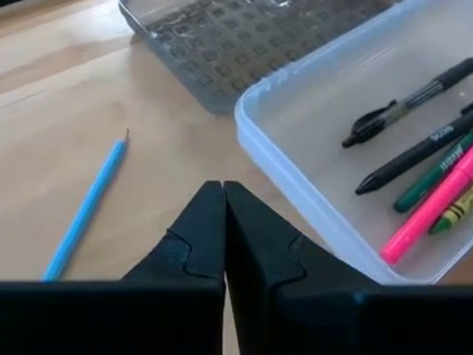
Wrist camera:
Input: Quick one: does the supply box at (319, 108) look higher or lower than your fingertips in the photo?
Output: higher
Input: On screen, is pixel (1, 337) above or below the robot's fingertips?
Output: below
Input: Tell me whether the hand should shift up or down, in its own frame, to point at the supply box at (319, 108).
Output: down
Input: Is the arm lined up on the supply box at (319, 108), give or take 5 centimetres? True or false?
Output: false
